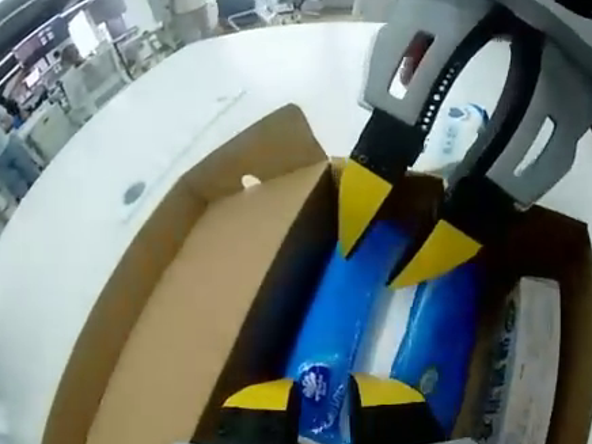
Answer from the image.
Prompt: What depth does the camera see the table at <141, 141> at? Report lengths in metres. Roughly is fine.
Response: roughly 0.43 metres

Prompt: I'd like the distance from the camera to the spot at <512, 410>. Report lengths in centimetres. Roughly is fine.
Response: roughly 8 centimetres

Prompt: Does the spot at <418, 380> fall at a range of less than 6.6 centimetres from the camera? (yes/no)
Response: no

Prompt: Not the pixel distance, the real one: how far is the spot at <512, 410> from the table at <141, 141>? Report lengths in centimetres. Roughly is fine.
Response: roughly 55 centimetres

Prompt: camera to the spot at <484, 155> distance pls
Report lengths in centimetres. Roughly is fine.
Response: roughly 8 centimetres

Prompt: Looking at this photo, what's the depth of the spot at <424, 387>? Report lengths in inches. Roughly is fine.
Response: roughly 4 inches

